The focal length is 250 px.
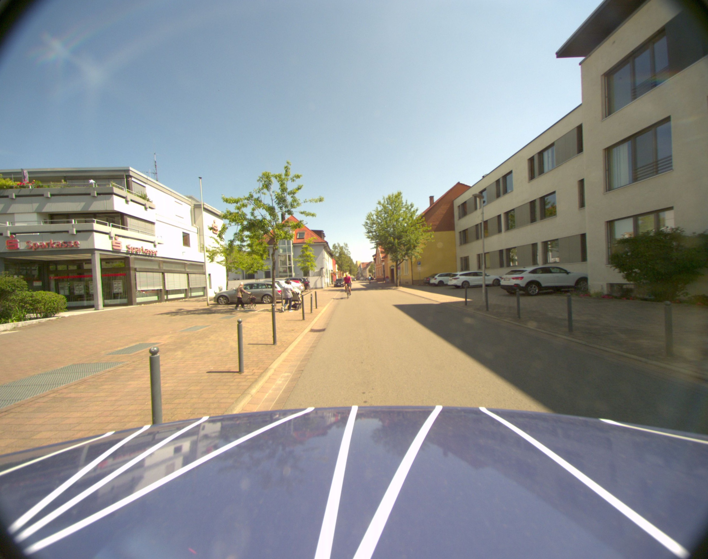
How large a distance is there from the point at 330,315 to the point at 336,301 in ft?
19.6

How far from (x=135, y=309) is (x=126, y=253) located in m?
3.60

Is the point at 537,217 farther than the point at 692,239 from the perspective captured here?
Yes

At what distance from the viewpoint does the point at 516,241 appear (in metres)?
21.1

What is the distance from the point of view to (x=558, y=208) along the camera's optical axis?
54.7ft

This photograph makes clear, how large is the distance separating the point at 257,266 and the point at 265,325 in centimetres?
1470

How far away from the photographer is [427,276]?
3297 cm

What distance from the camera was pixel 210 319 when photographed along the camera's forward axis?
11144 millimetres

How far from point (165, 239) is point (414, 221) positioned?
24.0 metres

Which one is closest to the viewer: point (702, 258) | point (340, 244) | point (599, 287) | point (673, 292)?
point (702, 258)

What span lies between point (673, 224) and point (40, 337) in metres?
22.3

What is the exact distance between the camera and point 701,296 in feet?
27.1

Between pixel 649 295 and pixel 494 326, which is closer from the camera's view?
pixel 494 326

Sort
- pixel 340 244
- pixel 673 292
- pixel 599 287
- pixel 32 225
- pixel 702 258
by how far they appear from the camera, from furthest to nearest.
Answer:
1. pixel 340 244
2. pixel 32 225
3. pixel 599 287
4. pixel 673 292
5. pixel 702 258

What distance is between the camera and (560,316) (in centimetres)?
823

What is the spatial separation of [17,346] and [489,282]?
84.1 ft

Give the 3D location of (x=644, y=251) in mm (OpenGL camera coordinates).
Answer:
(9475, 1014, -8150)

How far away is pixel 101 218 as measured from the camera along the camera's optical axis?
17889 mm

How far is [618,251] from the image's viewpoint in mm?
8959

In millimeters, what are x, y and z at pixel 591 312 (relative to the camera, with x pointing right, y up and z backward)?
(8032, -1032, -8464)

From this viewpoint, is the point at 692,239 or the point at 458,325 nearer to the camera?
the point at 458,325

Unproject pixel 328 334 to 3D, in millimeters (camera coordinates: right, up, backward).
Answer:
(-833, -1621, -7747)

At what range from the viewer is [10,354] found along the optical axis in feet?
20.5
